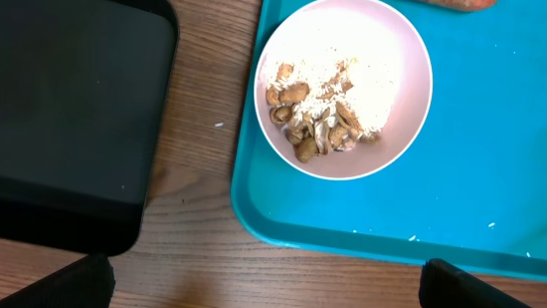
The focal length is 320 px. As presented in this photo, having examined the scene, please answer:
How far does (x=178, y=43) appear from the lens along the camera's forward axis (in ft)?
0.787

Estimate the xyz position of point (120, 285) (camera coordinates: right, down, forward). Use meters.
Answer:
(-0.134, 0.115, 0.278)

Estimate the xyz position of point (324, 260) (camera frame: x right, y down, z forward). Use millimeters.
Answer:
(46, 97, 294)

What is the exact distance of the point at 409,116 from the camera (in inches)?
9.09

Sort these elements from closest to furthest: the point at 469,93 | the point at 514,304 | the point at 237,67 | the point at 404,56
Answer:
1. the point at 514,304
2. the point at 404,56
3. the point at 237,67
4. the point at 469,93

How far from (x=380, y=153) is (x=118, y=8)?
0.702 feet

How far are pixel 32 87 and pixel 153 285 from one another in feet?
0.612

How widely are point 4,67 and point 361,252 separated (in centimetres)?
31.1

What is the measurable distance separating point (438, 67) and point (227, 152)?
18.4 cm

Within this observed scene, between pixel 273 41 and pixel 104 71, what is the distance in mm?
128

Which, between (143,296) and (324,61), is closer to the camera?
(324,61)

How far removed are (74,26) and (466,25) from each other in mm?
298

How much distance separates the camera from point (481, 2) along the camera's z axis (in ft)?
0.766

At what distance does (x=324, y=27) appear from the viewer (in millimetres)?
222

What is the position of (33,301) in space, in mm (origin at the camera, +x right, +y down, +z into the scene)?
(-49, 30, 64)

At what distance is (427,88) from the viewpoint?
0.219 m

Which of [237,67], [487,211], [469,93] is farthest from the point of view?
[487,211]

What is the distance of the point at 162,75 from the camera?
0.786 ft

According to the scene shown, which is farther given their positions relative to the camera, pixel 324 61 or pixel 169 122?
pixel 169 122

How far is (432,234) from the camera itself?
0.973ft

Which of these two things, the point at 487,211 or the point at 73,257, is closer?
the point at 73,257

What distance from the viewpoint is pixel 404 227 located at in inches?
11.48

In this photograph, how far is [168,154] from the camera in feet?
0.844
